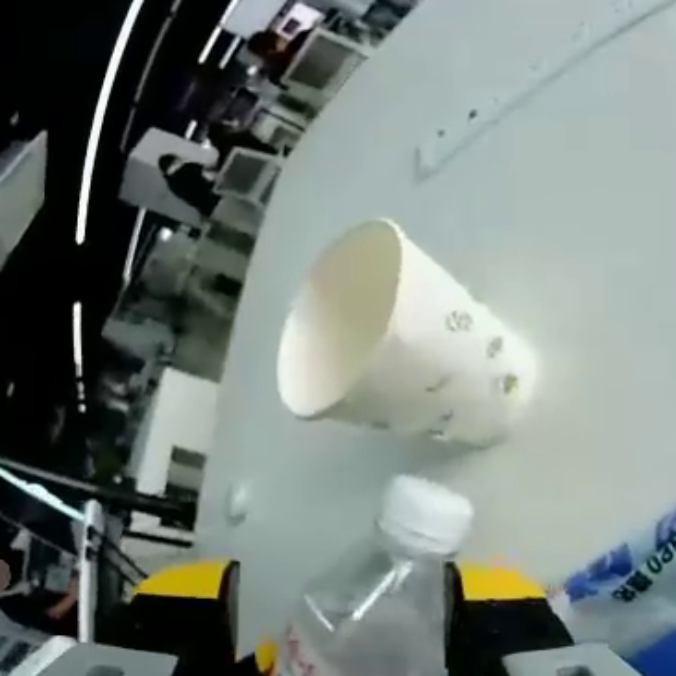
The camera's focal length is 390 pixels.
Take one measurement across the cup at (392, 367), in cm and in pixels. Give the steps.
True size ~ 5.3 cm
Endpoints: (345, 420), (464, 289)
Size in pixels = sqrt((464 - 345)**2 + (420 - 289)**2) = 177 px
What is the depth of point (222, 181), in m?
2.517
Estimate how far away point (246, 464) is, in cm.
39.4
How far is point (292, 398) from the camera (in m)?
0.131
